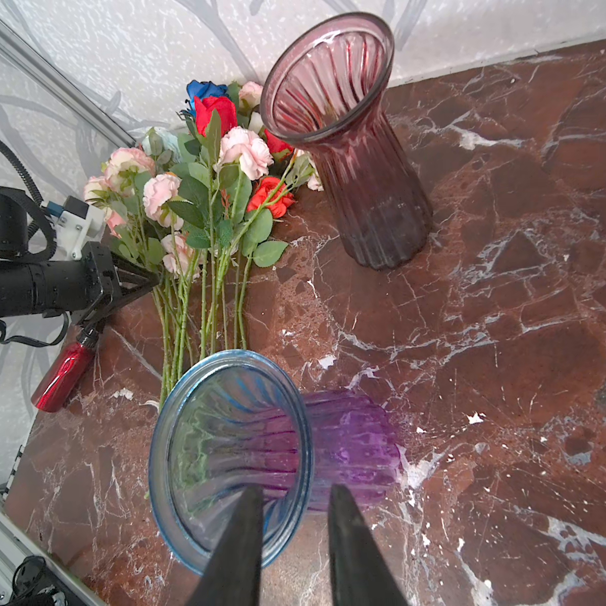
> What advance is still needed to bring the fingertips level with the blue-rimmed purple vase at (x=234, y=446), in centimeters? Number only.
9.8
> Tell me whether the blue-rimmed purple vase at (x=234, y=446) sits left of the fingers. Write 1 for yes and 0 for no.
1
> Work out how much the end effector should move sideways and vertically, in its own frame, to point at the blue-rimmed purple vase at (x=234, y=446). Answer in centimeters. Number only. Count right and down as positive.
-3.5, 8.8
